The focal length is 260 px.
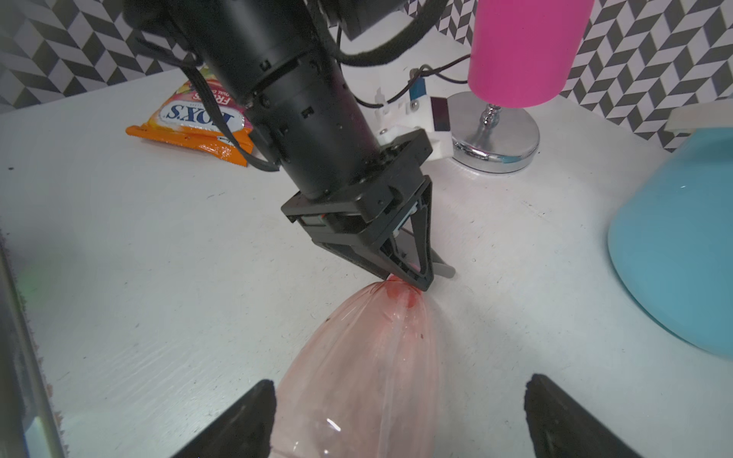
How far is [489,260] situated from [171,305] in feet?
0.928

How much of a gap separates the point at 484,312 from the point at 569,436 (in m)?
0.162

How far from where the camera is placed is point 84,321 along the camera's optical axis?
192 mm

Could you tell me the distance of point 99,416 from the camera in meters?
0.165

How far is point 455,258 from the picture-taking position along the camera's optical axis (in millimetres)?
253

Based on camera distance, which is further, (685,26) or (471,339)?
(685,26)

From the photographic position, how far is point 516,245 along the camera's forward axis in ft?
0.886

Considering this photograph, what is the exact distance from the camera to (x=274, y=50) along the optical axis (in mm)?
116

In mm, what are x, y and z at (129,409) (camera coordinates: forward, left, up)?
(169, 168, -105)

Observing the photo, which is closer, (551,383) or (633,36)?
(551,383)

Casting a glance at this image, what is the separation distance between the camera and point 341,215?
0.151 m

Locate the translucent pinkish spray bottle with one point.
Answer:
(365, 356)

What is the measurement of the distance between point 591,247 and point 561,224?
0.037 meters

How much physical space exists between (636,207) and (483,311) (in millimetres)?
164

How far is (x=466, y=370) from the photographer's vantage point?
0.199 m

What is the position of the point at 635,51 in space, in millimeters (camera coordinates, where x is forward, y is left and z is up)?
(383, -377, 264)

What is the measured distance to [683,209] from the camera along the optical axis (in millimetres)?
187

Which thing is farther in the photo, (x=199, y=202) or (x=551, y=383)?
(x=199, y=202)

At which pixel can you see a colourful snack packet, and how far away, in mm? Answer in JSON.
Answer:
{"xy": [198, 118], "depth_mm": 289}
